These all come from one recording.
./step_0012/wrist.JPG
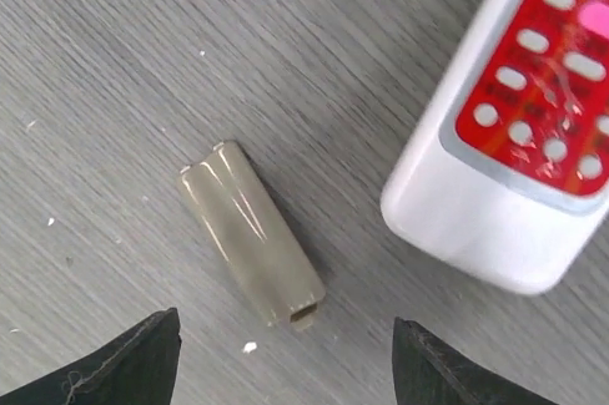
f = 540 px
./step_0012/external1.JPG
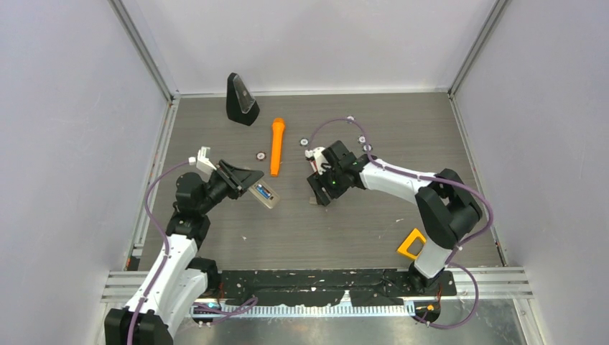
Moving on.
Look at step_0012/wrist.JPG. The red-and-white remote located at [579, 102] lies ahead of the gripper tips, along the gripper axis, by 3.0 centimetres.
